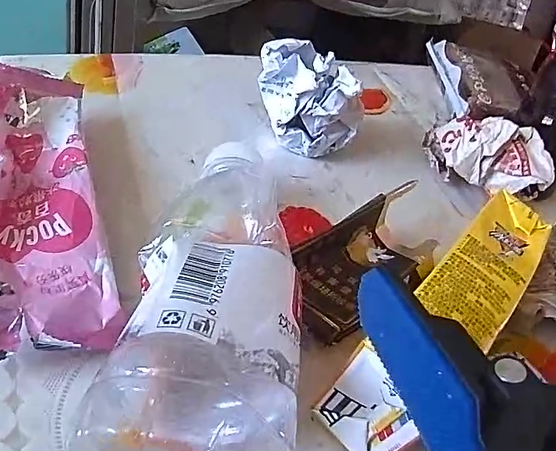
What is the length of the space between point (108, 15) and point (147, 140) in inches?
10.44

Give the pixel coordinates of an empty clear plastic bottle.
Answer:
(215, 337)

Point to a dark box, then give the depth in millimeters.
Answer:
(346, 258), 229 millimeters

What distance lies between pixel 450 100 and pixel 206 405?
13.57 inches

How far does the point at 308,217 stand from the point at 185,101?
0.117 metres

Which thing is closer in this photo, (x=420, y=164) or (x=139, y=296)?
(x=139, y=296)

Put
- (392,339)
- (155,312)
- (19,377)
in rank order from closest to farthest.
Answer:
(392,339) < (155,312) < (19,377)

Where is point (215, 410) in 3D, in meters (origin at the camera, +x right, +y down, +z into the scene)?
(-0.014, 0.049, 0.119)

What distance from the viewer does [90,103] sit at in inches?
10.88

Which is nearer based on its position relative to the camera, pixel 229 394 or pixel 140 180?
pixel 229 394

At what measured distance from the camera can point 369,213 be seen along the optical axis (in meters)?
0.230

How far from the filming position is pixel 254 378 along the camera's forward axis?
0.129 m

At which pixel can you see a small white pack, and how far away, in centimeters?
[361,407], 16.6 centimeters

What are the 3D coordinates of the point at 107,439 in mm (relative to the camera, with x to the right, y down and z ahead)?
(-39, 55, 106)

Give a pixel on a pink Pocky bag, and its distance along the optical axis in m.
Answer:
(35, 218), 0.190 m

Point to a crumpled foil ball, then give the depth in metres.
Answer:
(311,98), 0.261 metres

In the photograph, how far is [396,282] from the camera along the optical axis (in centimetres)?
10.8

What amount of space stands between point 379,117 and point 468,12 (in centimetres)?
84.2

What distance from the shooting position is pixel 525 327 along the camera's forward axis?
23.3cm

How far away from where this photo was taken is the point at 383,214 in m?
0.246

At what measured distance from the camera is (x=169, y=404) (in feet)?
0.369

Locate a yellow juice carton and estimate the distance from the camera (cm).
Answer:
(484,267), 18.3 cm

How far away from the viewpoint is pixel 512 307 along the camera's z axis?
0.567 feet
